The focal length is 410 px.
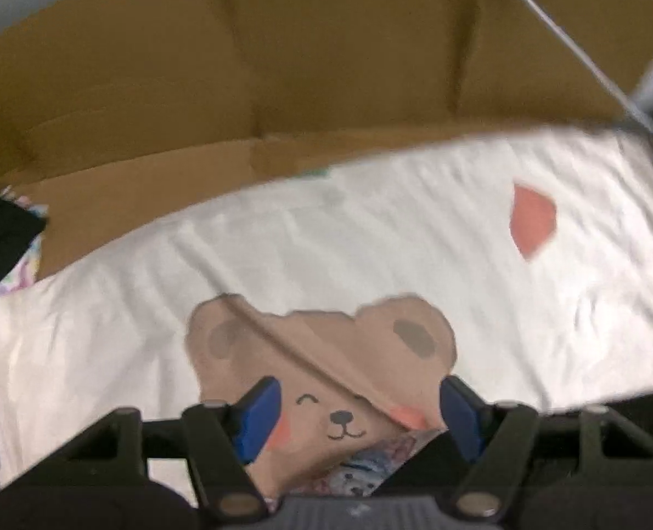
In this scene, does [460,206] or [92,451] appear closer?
[92,451]

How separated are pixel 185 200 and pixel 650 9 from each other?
538 millimetres

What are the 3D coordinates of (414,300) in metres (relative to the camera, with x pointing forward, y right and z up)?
(0.327, 0.071, -0.029)

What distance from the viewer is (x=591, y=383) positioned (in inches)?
11.11

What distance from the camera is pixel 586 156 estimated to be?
14.39 inches

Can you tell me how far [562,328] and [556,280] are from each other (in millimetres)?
44

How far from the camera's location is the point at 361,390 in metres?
0.30

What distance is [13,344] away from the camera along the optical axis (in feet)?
1.01

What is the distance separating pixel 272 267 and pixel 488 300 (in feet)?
0.60

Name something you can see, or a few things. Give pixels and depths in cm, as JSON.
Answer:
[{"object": "white cloth", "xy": [418, 254], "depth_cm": 34.4}]

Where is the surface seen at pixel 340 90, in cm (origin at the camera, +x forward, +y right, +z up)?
(40.6, 1.2, 18.4)

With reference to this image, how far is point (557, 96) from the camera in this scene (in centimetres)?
40.4

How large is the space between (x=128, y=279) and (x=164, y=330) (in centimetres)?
6.6

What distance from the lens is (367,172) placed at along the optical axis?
382mm

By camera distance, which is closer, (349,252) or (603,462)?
(603,462)

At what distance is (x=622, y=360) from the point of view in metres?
0.29

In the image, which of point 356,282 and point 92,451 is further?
point 356,282

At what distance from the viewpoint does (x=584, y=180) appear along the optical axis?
0.36 metres
